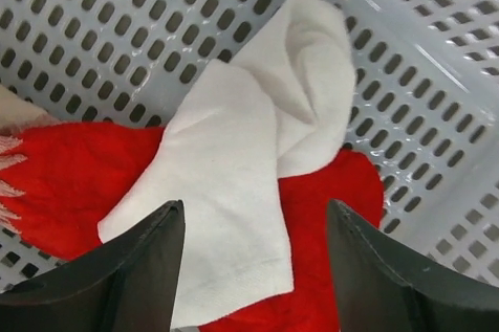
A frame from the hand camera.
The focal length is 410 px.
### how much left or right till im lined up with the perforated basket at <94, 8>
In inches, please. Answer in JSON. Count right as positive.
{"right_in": -3}

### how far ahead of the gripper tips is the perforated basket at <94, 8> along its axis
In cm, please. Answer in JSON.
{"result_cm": 10}

